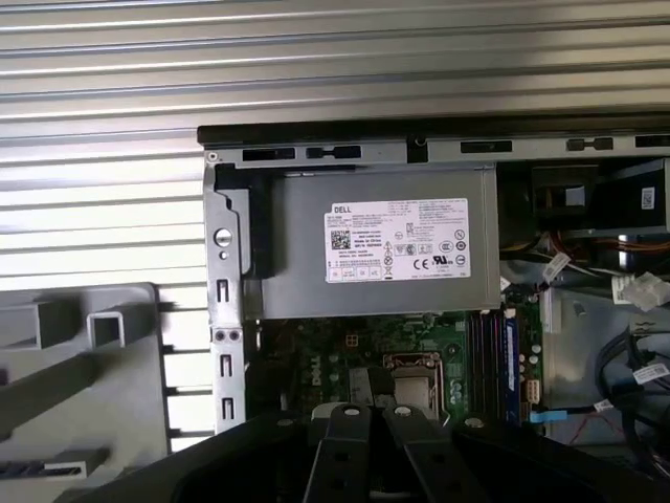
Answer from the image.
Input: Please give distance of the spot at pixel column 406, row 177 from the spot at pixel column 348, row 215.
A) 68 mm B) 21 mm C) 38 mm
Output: C
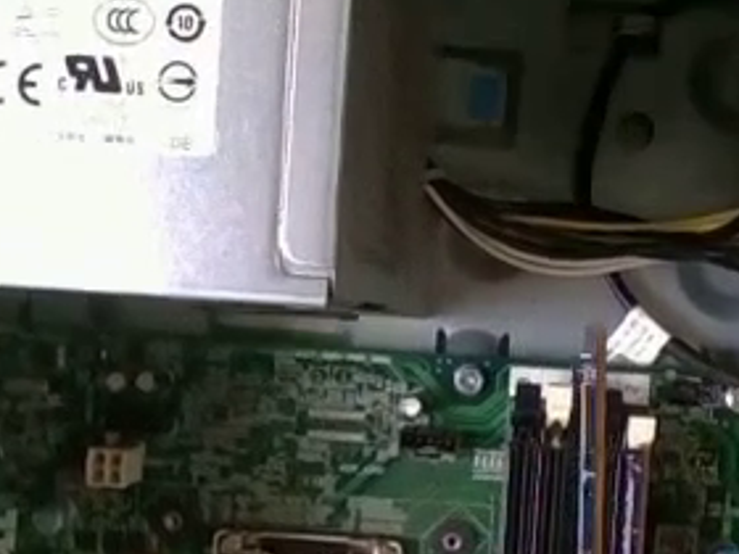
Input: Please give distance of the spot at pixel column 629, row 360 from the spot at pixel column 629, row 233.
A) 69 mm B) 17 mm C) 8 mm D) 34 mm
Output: D
